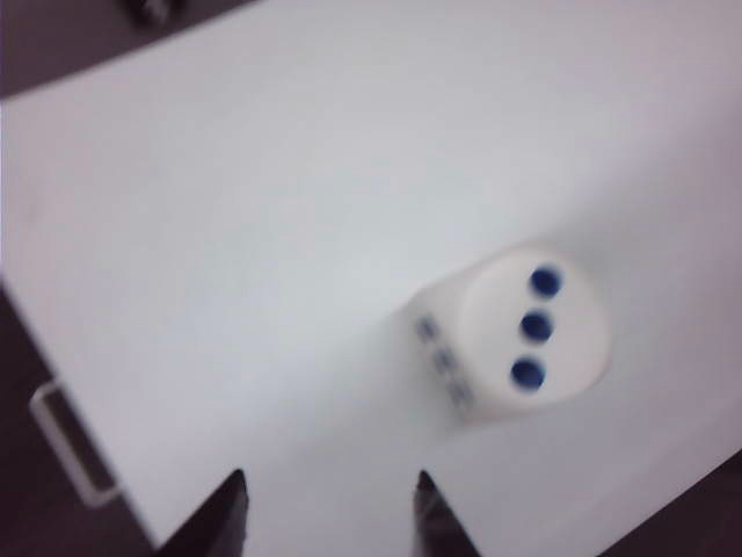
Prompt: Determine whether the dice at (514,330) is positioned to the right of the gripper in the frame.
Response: Yes.

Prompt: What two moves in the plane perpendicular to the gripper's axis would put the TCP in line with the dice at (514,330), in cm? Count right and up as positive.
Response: 7.1, -6.2

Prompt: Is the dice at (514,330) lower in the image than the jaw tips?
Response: No.

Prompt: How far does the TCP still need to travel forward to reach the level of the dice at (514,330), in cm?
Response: 14.2

